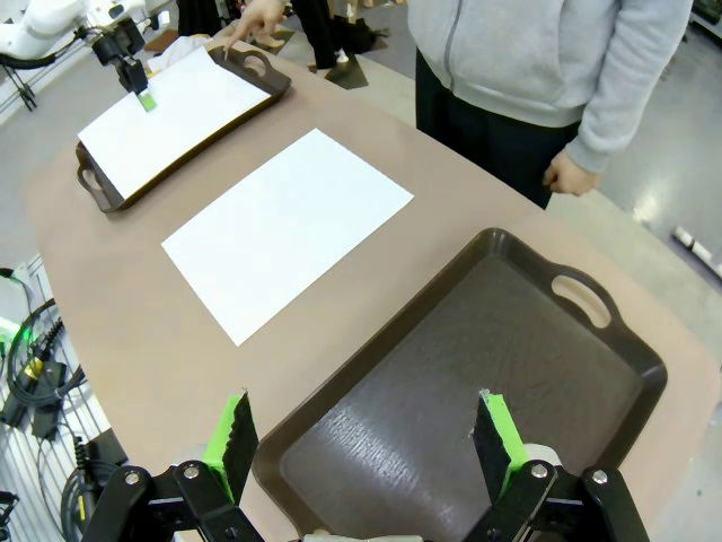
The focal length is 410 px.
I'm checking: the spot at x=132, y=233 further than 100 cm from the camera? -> No
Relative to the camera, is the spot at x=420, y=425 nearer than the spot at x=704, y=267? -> Yes
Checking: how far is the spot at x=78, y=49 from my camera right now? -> 274.1 cm
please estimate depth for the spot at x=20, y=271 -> 71.4 cm
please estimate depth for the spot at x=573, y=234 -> 45.0 cm
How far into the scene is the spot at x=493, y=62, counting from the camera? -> 48.4 cm
